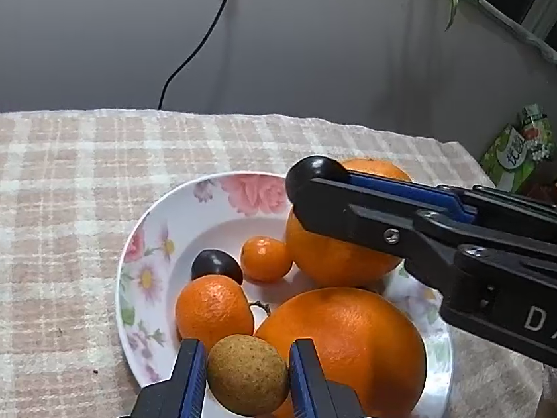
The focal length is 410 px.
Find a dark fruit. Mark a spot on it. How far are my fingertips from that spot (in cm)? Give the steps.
Where the fingertips would meet: at (248, 353), depth ≈ 13.1 cm
Dark fruit: at (213, 261), depth ≈ 20.2 cm
Forward = object depth - fingertip depth = 20.2 - 13.1 = 7.1 cm
Right of the fingertips ≈ -1.7 cm
Down from the fingertips ≈ -2.7 cm
Distance = √(forward² + right² + down²) = √(7.1² + (-1.7)² + (-2.7)²) = 7.8 cm
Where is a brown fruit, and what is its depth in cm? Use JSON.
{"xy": [246, 369], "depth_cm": 11.5}
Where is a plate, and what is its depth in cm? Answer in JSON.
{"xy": [216, 210], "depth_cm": 22.6}
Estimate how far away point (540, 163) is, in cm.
67.1
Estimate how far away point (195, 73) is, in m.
0.46
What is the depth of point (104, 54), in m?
0.40
